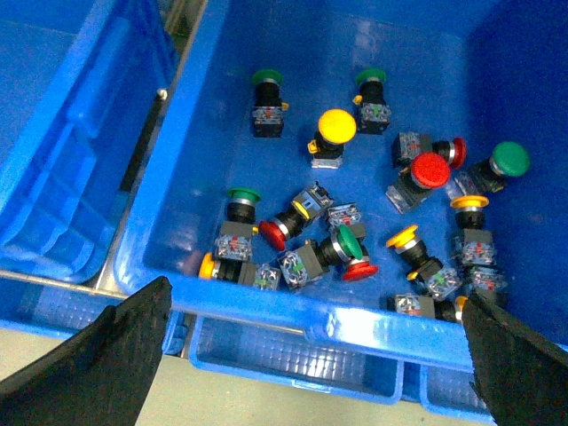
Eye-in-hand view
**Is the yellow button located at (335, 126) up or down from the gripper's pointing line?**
Down.

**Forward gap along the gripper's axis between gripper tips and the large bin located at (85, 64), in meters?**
0.206 m.

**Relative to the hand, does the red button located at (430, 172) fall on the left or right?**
Right.

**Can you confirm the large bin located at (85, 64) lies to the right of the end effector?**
No.

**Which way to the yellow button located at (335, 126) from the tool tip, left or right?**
Right.

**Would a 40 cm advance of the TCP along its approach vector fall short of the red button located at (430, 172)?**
No.

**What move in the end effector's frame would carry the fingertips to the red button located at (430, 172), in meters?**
Right 0.135 m, down 0.064 m and forward 0.241 m.

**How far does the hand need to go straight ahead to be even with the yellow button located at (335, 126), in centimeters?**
27.4 cm.

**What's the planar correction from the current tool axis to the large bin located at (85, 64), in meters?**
Left 0.156 m and up 0.038 m.

